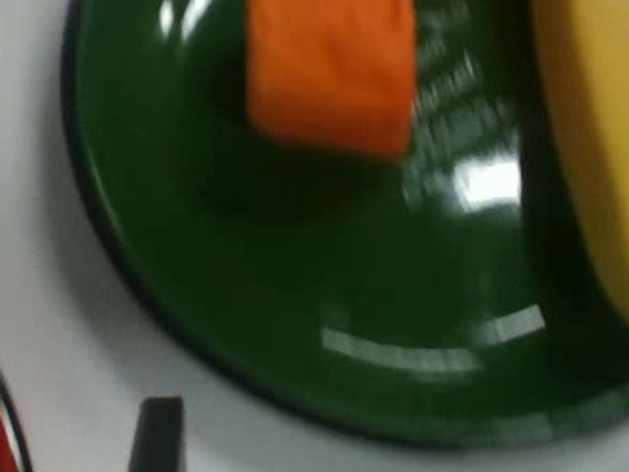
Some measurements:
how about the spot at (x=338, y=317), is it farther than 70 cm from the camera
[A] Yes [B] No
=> B
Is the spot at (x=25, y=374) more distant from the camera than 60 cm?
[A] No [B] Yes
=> A
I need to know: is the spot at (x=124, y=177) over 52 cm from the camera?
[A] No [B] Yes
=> A
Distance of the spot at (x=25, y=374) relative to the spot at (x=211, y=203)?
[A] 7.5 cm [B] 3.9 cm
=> A
